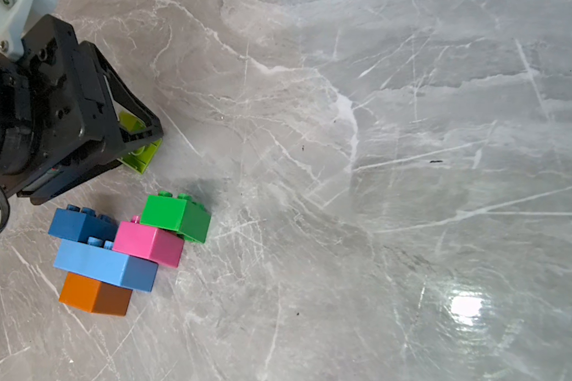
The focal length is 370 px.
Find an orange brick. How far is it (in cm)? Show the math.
Position in the image: (95, 295)
Opposite edges: (62, 287), (127, 306)
Apparent size = √((127 − 62)² + (306 − 287)²) = 68 px
Actual size ≈ 4.3 cm
Distance from the camera = focal length × actual size ÷ apparent size = 370 × 4.3 ÷ 68 = 23.4 cm
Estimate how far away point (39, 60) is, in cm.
19.6
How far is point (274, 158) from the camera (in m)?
0.251
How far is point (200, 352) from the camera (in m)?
0.232
